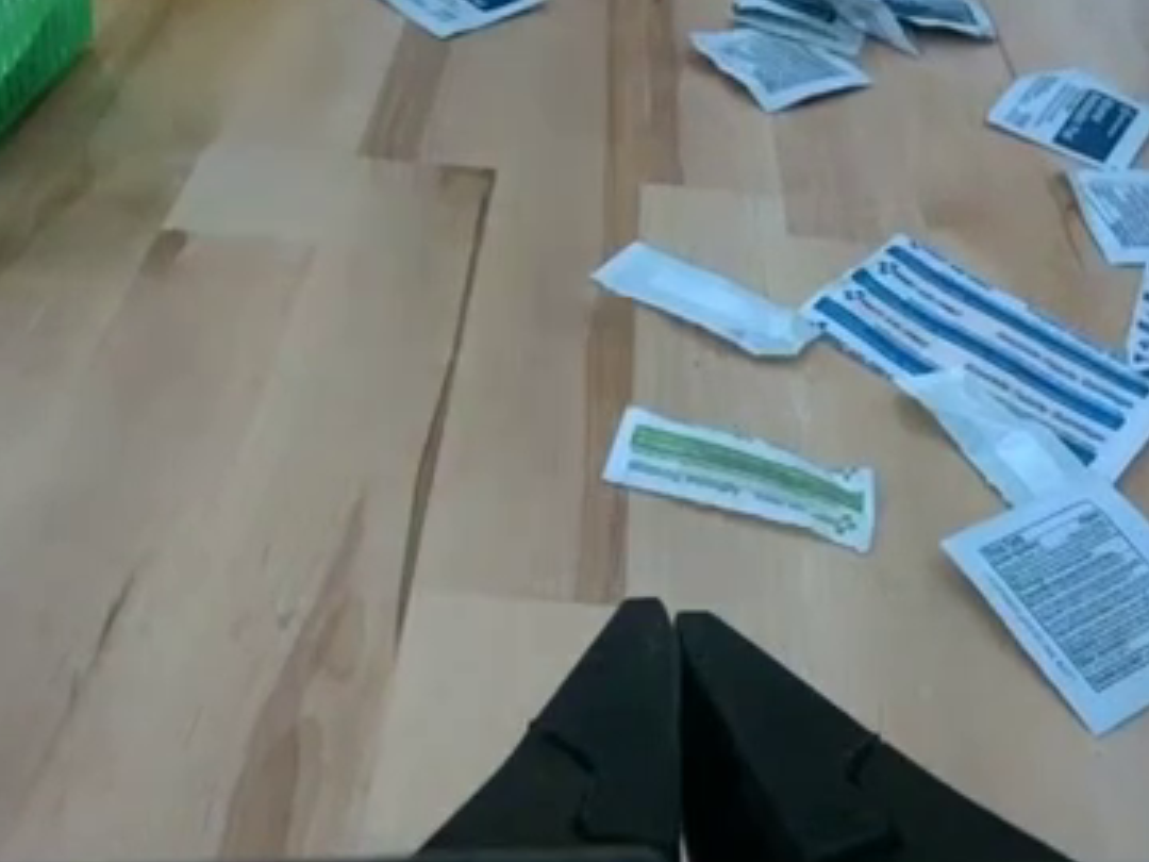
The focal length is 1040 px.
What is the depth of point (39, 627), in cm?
19.7
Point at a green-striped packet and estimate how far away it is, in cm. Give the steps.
Pixel: (697, 464)
Endpoints: (616, 441), (871, 511)
Apparent size = √((871 − 616)² + (511 − 441)²) = 264 px
Actual size ≈ 6.0 cm
Depth = focal length × actual size ÷ apparent size = 1040 × 6.0 ÷ 264 = 23.6 cm
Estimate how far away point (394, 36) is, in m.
0.364
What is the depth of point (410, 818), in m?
0.178
